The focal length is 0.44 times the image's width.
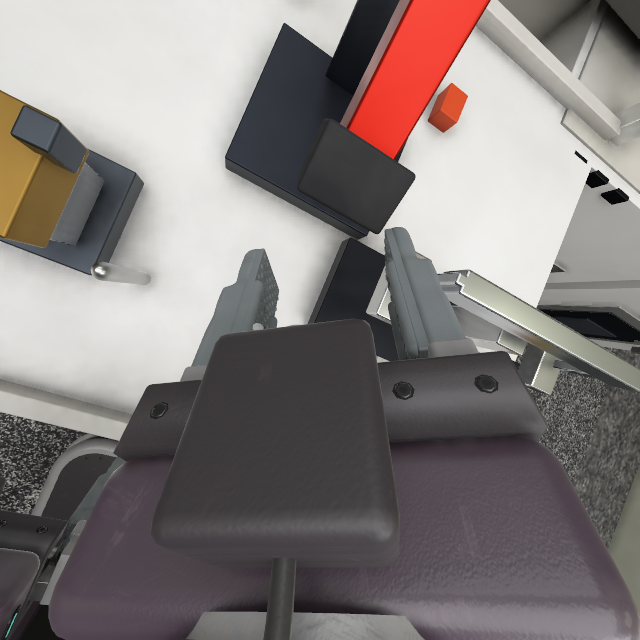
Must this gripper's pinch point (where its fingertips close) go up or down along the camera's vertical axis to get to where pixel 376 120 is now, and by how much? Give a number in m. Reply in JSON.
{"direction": "up", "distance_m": 0.054}

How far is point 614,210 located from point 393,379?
0.772 m

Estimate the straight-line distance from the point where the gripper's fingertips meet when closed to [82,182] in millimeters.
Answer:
241

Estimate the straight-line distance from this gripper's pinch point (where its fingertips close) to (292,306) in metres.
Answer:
0.224

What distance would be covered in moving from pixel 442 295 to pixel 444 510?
2.71 inches

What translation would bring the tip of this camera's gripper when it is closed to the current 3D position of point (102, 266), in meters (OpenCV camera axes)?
(-0.162, -0.009, 0.062)

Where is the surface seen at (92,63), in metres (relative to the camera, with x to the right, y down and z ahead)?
(-0.227, -0.256, 0.298)

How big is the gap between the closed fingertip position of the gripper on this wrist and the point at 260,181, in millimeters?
230

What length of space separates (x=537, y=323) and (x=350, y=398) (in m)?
0.198

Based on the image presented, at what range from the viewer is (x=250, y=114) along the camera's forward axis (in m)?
0.316

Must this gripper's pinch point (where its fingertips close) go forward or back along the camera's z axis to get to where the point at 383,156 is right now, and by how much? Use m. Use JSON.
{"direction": "back", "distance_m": 0.032}

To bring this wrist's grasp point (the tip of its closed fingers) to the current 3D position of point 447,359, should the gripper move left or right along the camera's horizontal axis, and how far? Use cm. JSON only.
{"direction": "right", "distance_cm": 2.7}

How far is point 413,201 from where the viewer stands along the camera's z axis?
1.350ft

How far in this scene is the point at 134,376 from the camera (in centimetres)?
33.2

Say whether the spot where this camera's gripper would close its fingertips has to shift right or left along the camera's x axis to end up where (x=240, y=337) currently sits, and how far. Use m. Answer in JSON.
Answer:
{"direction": "left", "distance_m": 0.019}

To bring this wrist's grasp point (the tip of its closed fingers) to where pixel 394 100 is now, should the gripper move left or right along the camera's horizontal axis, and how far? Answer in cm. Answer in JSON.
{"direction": "right", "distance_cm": 2.7}

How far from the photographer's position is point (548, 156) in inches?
18.58

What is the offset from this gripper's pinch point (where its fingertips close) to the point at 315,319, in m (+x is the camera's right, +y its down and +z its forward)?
(-0.009, 0.029, 0.201)

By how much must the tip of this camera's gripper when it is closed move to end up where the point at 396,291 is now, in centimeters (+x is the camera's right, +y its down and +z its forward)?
(2.4, 2.0, -4.6)

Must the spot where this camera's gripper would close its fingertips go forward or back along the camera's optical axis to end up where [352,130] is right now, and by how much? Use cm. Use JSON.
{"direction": "back", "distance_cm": 2.7}
